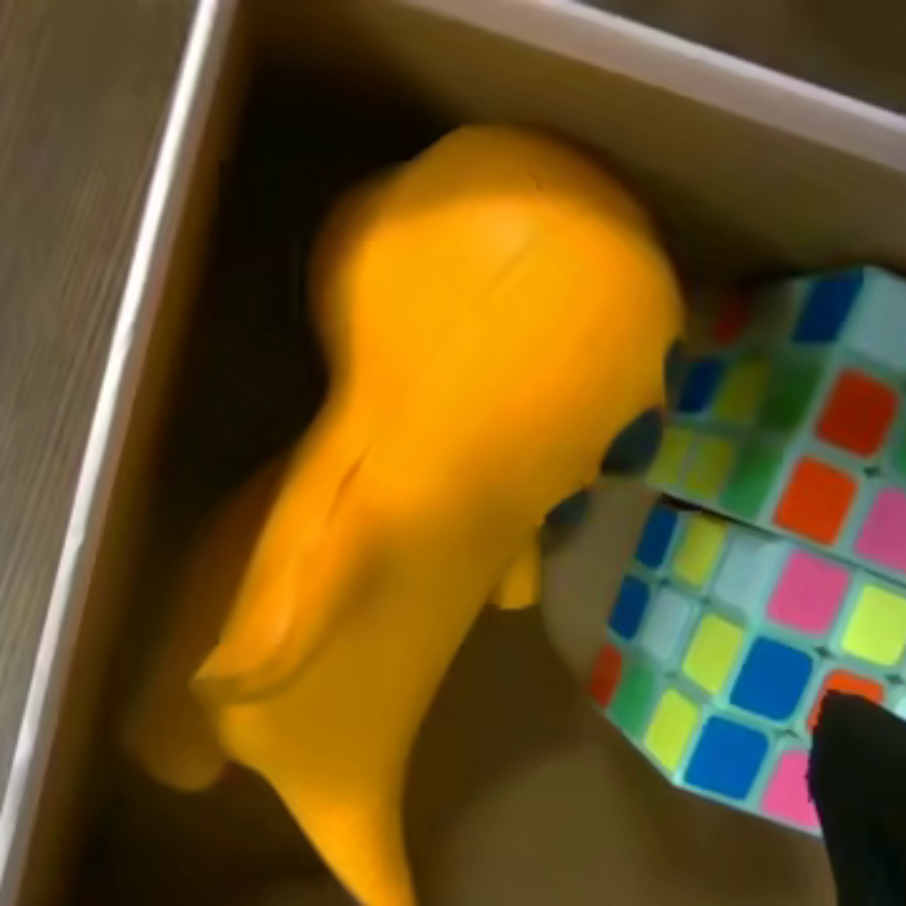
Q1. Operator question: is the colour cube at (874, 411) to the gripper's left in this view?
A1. No.

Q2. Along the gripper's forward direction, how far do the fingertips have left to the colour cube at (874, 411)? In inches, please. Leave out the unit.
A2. 3.2

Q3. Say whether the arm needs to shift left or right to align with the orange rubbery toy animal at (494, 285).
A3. right

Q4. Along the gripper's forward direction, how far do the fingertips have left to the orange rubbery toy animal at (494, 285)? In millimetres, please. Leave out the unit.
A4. 59

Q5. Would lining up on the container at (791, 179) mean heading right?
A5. Yes.

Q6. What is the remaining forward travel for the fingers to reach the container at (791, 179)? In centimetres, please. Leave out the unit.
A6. 6.9

